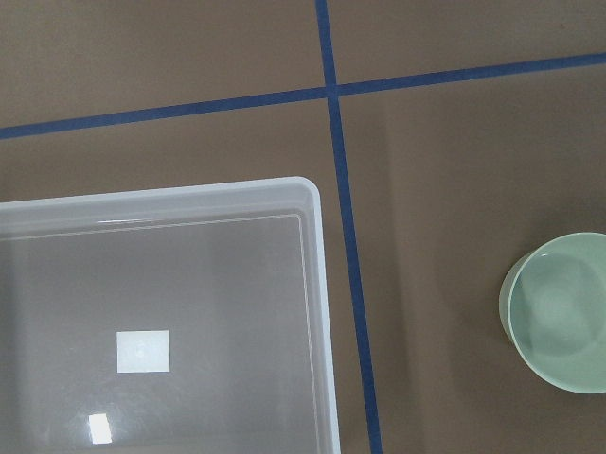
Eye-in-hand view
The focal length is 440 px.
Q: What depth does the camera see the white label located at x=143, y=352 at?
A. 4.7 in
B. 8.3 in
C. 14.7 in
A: C.
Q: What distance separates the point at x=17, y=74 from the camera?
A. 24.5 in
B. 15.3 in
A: B.
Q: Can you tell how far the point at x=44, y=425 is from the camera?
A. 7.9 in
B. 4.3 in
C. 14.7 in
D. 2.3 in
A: C.
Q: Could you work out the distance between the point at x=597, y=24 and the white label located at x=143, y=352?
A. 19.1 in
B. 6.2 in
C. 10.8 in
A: A.
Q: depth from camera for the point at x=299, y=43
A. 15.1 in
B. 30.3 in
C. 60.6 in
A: A.
